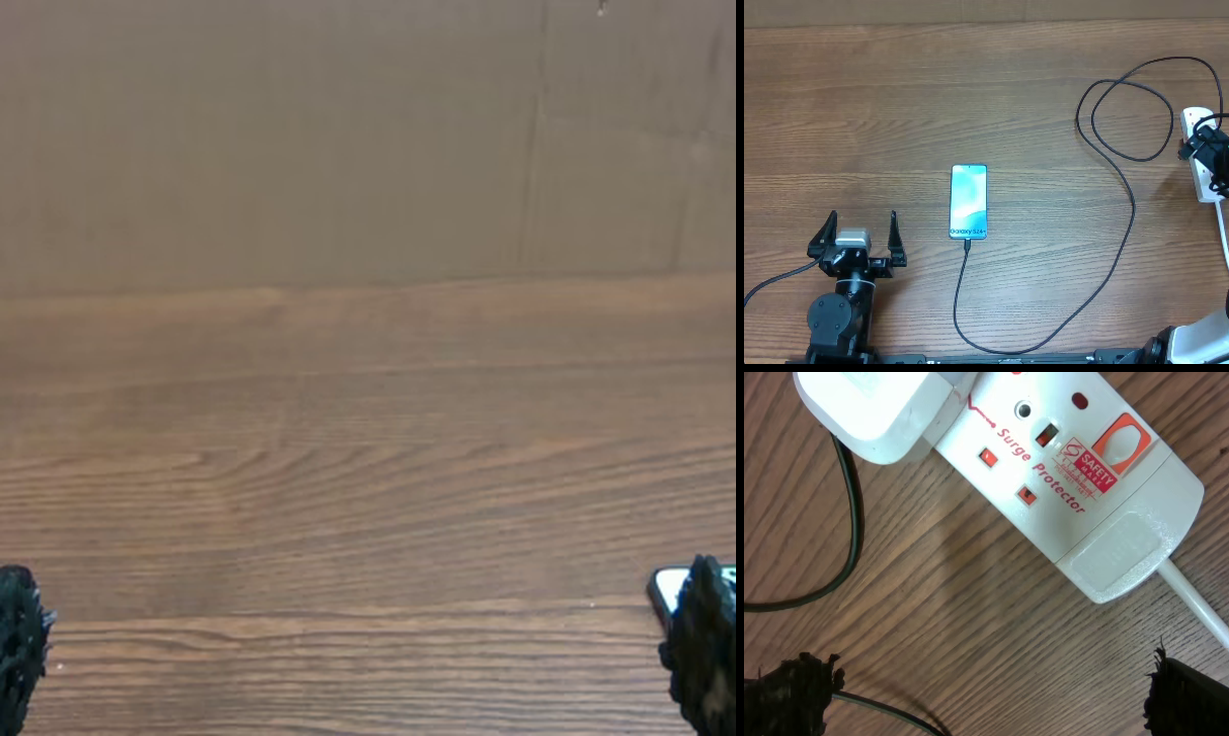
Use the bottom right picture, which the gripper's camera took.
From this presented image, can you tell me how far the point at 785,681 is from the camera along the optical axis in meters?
0.08

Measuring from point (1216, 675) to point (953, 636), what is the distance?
0.14 meters

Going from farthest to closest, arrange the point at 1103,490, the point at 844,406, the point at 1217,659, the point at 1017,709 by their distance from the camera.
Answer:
the point at 1017,709
the point at 1217,659
the point at 1103,490
the point at 844,406

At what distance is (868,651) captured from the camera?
209mm

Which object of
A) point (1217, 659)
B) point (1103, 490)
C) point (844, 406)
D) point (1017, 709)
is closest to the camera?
point (844, 406)

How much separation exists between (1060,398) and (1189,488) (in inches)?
2.43

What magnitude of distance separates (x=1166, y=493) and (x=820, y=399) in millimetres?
128

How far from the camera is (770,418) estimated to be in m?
0.17

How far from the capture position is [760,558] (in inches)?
7.96

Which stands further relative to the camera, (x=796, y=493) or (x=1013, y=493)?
(x=796, y=493)

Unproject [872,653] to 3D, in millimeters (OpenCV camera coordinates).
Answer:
(-70, 62, 209)

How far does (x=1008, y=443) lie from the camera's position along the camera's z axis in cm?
13.3

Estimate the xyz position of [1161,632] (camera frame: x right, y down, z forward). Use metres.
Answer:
(0.091, 0.041, 0.172)

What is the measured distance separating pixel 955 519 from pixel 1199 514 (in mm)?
116

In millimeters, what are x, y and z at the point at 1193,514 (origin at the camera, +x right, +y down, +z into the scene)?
(82, -16, 129)

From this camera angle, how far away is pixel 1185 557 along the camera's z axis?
0.16 meters

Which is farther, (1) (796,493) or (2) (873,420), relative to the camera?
(1) (796,493)

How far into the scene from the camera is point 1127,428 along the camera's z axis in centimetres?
12.7

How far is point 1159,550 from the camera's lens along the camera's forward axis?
13.4cm

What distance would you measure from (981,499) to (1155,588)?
0.10m

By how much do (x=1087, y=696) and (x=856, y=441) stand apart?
17.5cm

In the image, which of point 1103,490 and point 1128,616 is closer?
point 1103,490

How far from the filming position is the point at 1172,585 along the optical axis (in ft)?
0.49
